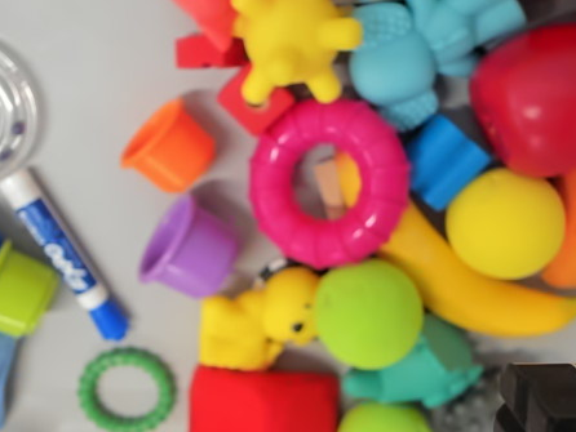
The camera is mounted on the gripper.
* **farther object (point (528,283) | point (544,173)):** point (528,283)
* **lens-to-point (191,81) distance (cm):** 37.8
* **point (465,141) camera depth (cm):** 35.8
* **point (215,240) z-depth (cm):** 36.5
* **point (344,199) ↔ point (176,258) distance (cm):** 10.2
